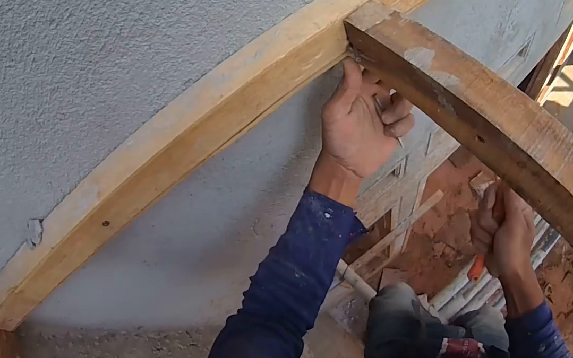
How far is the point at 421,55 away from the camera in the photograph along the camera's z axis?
218 mm

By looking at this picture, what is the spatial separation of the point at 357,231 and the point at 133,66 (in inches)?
13.08

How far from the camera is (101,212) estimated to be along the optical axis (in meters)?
0.268

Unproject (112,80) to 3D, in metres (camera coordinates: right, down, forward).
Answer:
(-0.140, -0.073, 0.225)

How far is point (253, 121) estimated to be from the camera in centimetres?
30.0

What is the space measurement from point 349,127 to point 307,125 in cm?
10.7

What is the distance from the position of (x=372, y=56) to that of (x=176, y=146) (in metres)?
0.186

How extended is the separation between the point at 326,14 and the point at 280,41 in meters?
0.049

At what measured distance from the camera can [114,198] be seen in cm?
26.8

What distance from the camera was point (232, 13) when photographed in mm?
241

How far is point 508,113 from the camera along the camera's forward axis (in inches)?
7.12

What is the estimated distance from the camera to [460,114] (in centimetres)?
21.2

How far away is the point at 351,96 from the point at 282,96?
7.9 cm

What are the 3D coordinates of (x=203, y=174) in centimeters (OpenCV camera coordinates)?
(-10.1, -0.4, 38.7)

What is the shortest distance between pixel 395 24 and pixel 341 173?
0.604 ft

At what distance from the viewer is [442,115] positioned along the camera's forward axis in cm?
23.4

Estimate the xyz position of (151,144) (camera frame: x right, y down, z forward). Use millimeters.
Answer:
(-117, -27, 265)

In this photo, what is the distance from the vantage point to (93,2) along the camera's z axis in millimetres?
169
